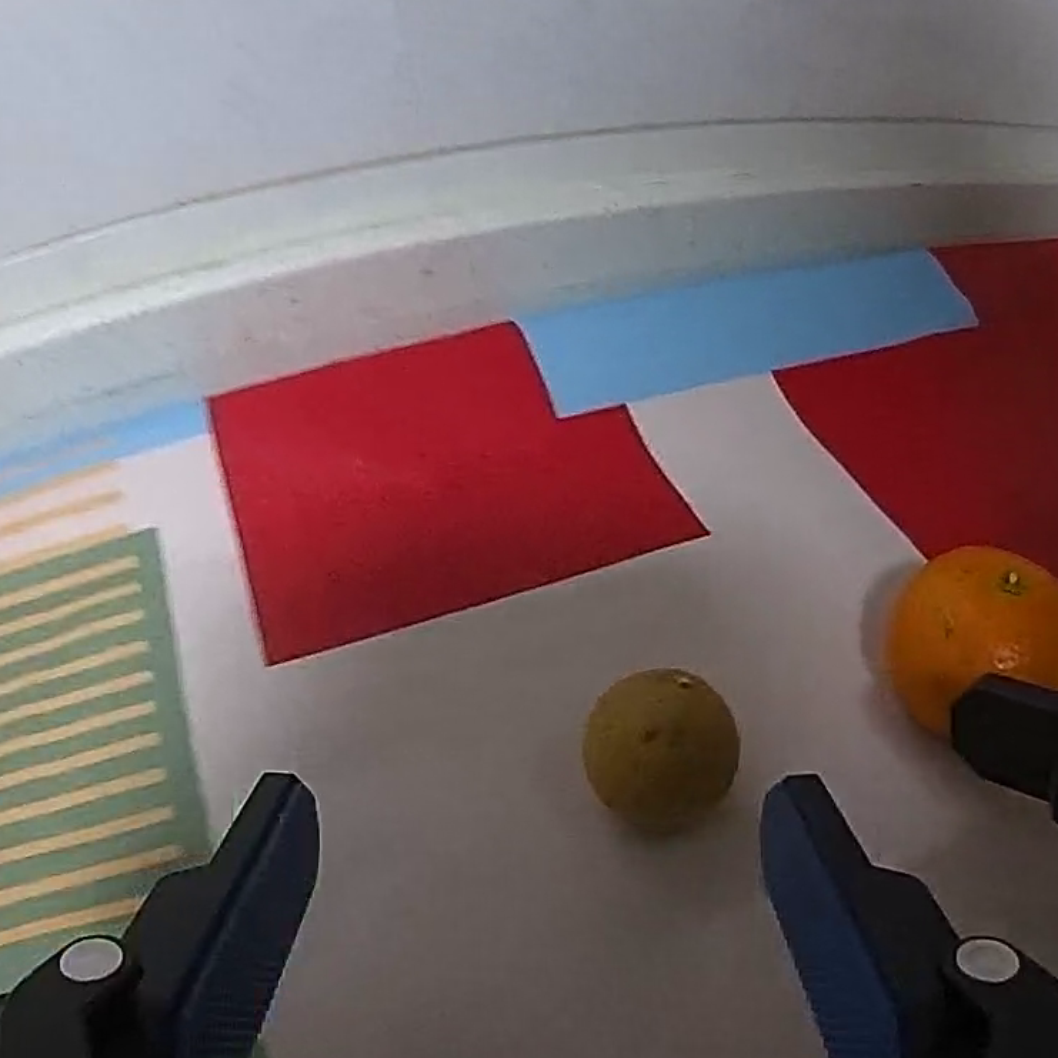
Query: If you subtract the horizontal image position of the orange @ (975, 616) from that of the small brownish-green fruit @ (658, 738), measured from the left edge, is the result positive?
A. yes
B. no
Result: B. no
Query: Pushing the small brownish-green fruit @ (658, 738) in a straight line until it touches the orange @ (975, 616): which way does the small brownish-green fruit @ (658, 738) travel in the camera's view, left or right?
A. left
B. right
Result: B. right
